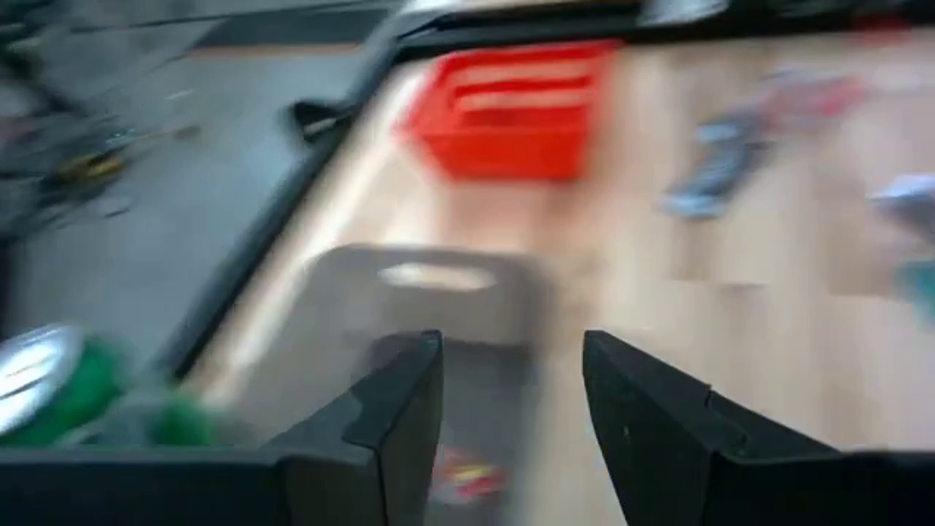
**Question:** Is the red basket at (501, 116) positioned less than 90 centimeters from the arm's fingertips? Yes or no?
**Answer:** yes

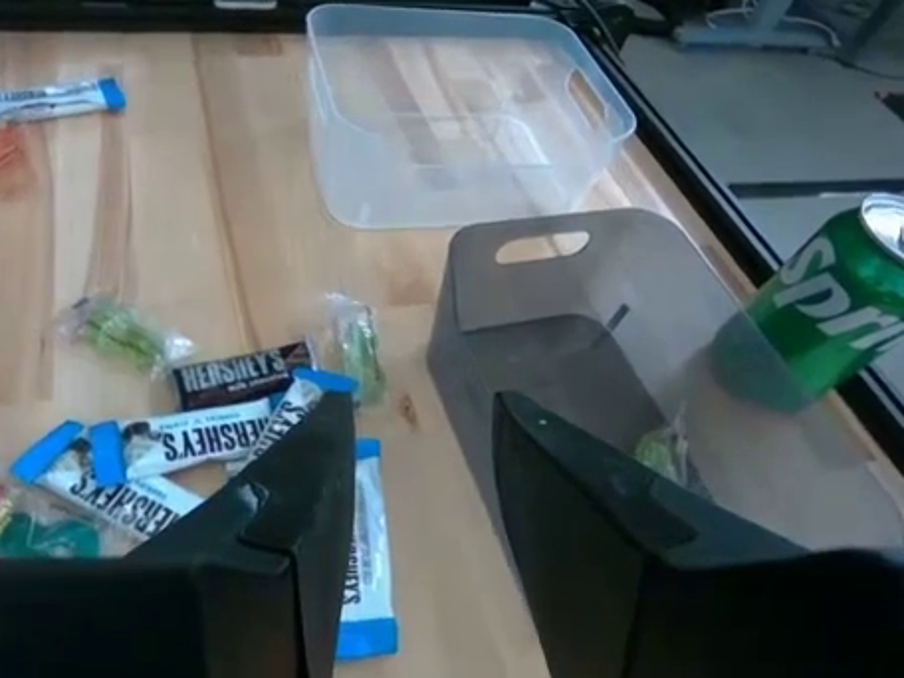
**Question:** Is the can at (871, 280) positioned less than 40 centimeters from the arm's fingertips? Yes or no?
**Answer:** yes

